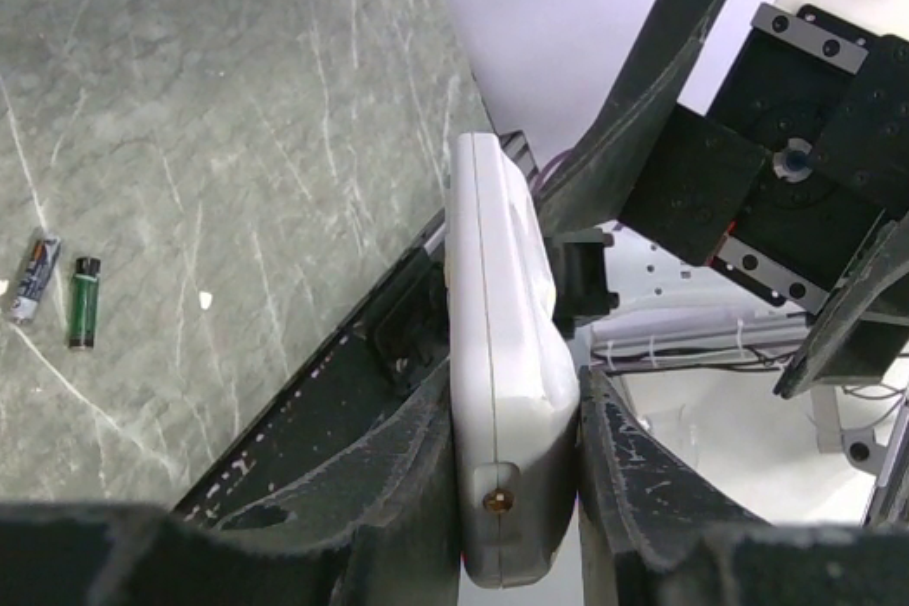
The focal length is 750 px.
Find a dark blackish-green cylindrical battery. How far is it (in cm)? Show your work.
Location: (89, 269)
Edges: (80, 349), (88, 258)
Size in the image = sqrt((88 - 80)^2 + (349 - 258)^2) = 91 px
Actual size: about 4.3 cm
Distance = focal length * actual size / size in the image = 750 * 4.3 / 91 = 35.4 cm
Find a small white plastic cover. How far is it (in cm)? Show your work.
Location: (513, 373)
Edges: (451, 361), (569, 356)
Size in the image = sqrt((569 - 451)^2 + (361 - 356)^2) = 118 px
Actual size: about 1.9 cm
Distance = focal length * actual size / size in the image = 750 * 1.9 / 118 = 12.1 cm
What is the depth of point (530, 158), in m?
0.858
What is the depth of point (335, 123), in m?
0.542
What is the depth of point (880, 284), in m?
0.203
